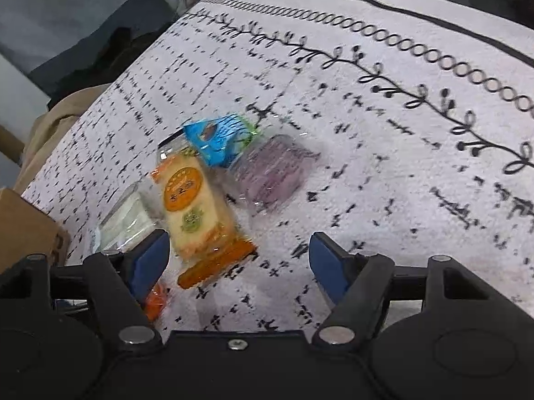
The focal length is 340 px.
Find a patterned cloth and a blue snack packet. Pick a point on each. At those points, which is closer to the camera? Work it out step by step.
Patterned cloth: at (450, 120), depth ≈ 15.6 cm
Blue snack packet: at (221, 139), depth ≈ 21.5 cm
Depths: 15.6 < 21.5
Closer: patterned cloth
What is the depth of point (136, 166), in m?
0.312
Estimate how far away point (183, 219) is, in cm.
19.6
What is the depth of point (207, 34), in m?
0.390
